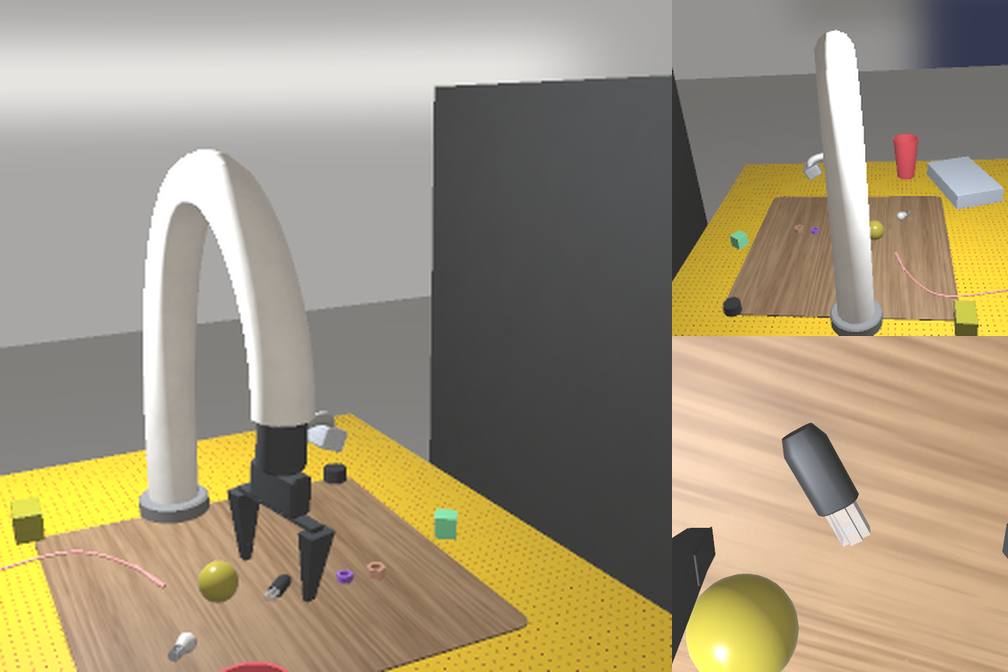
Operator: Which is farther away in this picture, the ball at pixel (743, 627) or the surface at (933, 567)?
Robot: the surface at (933, 567)
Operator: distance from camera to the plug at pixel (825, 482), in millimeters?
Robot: 151 mm
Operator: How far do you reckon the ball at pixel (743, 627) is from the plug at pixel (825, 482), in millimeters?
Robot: 57 mm
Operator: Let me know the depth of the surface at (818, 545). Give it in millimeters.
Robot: 174 mm
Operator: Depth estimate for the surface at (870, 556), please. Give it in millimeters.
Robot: 175 mm
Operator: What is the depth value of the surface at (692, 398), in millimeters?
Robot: 152 mm
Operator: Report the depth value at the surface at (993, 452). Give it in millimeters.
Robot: 156 mm
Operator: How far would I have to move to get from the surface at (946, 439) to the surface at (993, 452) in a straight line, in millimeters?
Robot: 18 mm
